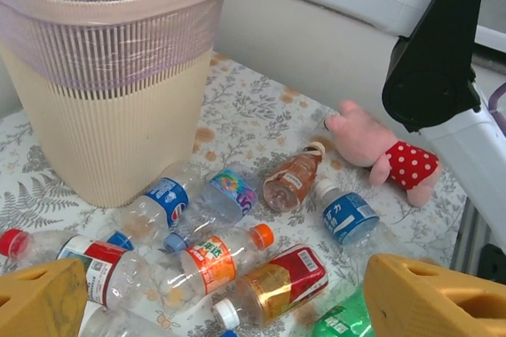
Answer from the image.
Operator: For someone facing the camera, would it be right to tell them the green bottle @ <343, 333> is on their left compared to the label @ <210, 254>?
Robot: yes
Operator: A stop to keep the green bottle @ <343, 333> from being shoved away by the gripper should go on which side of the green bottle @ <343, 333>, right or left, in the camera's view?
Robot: right
